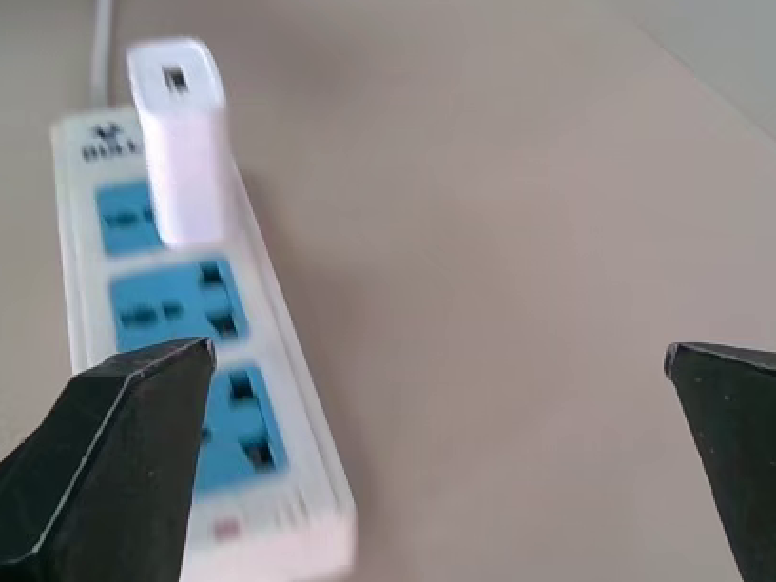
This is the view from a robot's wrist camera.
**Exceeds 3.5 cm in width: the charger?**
No.

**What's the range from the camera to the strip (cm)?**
About 16.7 cm.

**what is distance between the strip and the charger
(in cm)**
About 9.9 cm.

